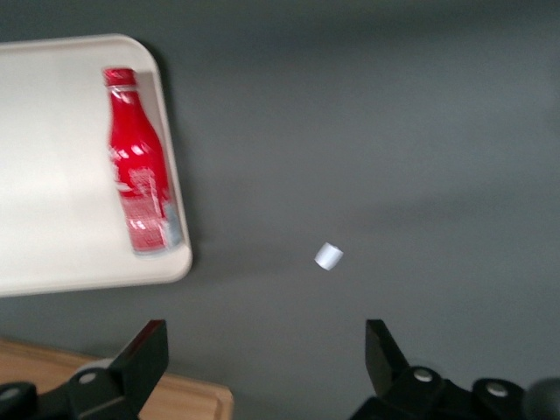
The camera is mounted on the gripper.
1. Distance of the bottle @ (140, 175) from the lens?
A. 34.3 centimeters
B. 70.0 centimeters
A. 34.3 centimeters
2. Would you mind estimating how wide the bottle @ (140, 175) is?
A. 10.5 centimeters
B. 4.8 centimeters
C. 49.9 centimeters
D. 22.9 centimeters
B. 4.8 centimeters
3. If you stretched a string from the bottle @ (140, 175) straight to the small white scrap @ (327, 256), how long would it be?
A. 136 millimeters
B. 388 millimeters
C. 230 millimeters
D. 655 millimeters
C. 230 millimeters
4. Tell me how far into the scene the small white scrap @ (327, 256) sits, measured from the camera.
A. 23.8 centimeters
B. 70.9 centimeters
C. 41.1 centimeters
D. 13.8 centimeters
C. 41.1 centimeters
